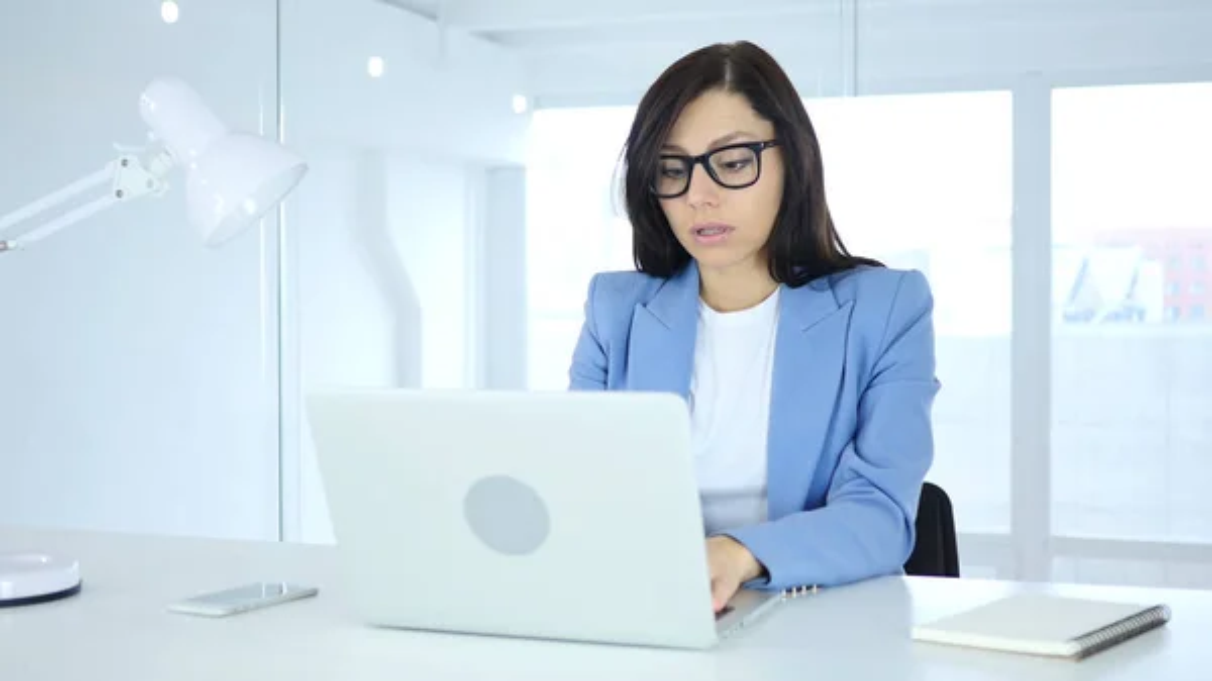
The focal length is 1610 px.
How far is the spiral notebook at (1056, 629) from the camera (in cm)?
162.8
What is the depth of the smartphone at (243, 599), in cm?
188.0
